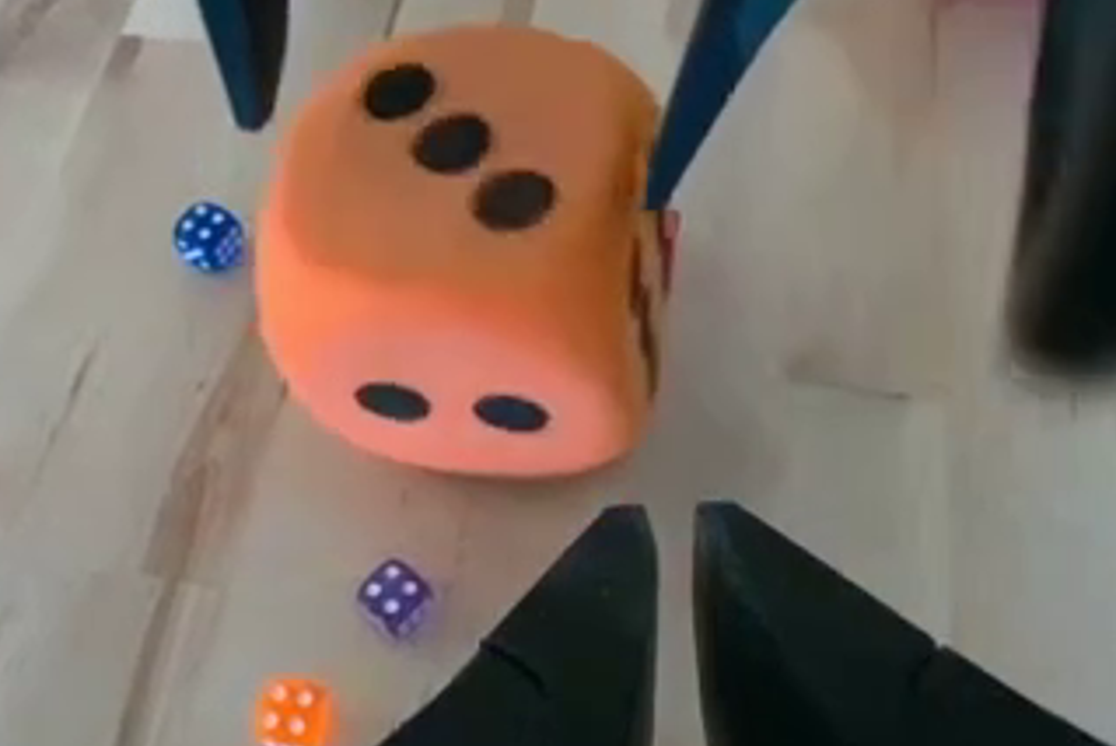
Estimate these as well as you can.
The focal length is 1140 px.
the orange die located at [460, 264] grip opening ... 8 centimetres
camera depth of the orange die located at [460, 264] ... 22 centimetres
